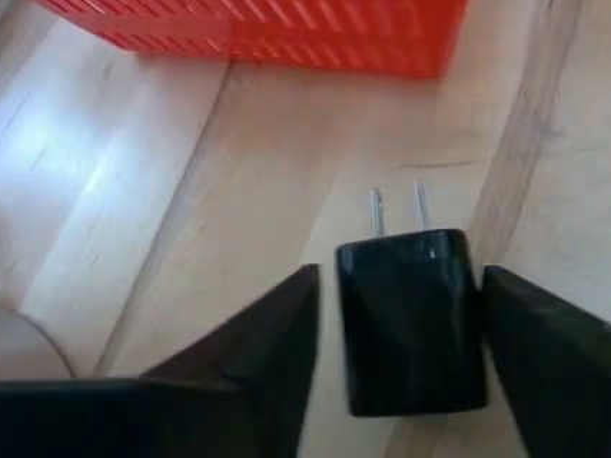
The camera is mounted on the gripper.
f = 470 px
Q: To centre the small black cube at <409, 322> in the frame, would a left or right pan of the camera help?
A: right
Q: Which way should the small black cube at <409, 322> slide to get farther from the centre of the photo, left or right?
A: right
